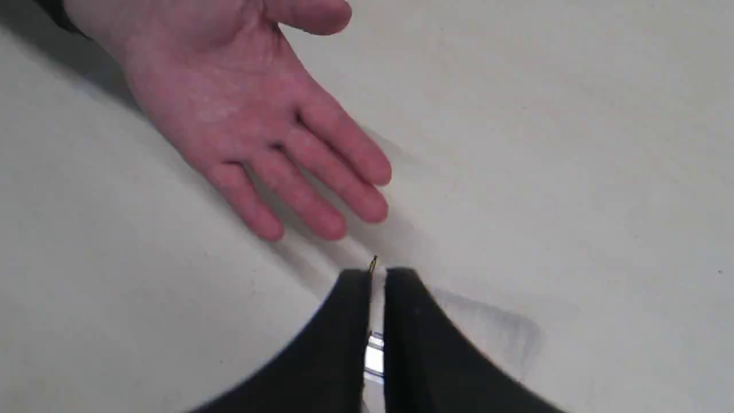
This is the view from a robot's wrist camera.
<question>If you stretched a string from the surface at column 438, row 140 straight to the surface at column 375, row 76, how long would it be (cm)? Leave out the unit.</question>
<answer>7.5</answer>
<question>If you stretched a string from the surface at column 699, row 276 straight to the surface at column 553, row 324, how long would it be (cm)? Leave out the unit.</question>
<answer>9.6</answer>
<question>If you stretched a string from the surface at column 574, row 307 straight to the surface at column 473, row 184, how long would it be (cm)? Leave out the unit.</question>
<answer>10.2</answer>
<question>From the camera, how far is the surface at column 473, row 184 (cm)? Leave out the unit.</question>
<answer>36.1</answer>
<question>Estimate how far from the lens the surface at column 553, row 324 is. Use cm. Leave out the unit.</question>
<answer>31.8</answer>
